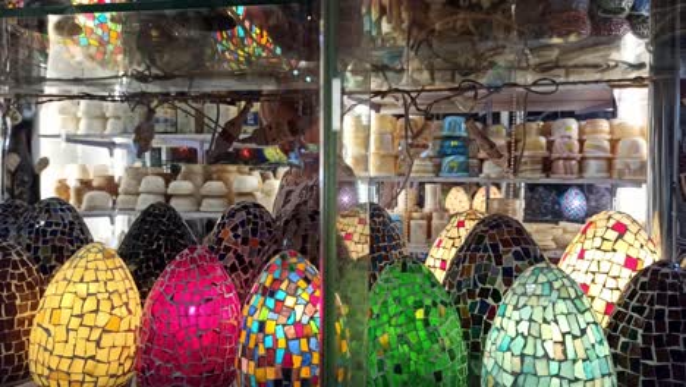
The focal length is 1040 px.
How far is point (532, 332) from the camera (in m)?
1.02
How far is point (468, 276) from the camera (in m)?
1.18
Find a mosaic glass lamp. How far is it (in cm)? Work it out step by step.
Pixel: (487, 277)
Edge pixels: (471, 380), (507, 217)
Size in pixels = sqrt((507 - 471)^2 + (380 - 217)^2) = 167 px
Actual size: about 18.8 cm
Depth = focal length * actual size / size in pixels = 1040 * 18.8 / 167 = 117.1 cm
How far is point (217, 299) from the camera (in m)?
1.13
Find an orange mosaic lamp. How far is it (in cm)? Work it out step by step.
Pixel: (607, 258)
Edge pixels: (591, 304), (626, 214)
Size in pixels = sqrt((626 - 591)^2 + (304 - 214)^2) = 97 px
Actual size: about 11.1 cm
Depth = focal length * actual size / size in pixels = 1040 * 11.1 / 97 = 119.0 cm
